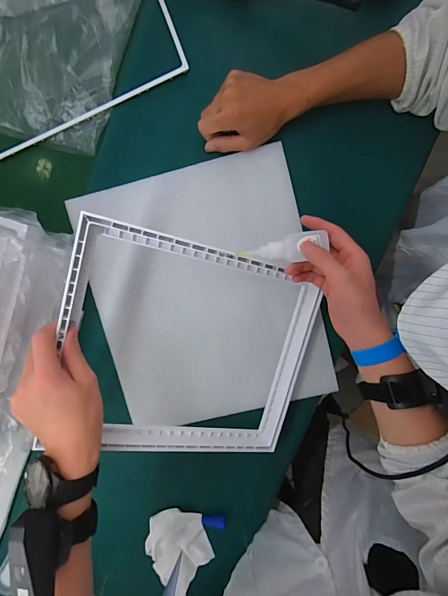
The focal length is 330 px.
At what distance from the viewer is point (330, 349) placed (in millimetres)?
490

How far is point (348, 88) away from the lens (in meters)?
0.42

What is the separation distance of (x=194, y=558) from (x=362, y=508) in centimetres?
28.6

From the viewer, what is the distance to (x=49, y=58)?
46.2cm

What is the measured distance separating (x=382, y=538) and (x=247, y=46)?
2.188ft

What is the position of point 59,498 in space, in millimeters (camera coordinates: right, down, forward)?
(-154, 189, 307)

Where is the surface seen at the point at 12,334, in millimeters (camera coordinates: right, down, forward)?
(-239, 41, 369)

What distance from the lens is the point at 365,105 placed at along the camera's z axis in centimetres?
45.8

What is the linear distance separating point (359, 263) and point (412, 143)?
221 millimetres

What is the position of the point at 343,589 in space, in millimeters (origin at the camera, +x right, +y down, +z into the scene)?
(141, 345, 387)

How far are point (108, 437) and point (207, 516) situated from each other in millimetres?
263

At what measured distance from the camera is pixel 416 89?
40.0 cm

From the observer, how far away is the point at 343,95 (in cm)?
42.9

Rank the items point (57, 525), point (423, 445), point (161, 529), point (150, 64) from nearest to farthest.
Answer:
point (57, 525) → point (423, 445) → point (150, 64) → point (161, 529)

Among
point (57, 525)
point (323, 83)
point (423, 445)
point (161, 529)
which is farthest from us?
point (161, 529)

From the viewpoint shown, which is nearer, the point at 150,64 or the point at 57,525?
the point at 57,525

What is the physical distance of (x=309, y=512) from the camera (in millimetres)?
490

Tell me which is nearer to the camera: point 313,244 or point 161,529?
point 313,244

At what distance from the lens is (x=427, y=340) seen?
0.18 meters

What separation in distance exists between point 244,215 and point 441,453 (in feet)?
1.19

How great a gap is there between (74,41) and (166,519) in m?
0.73

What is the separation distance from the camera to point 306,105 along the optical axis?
1.398 feet
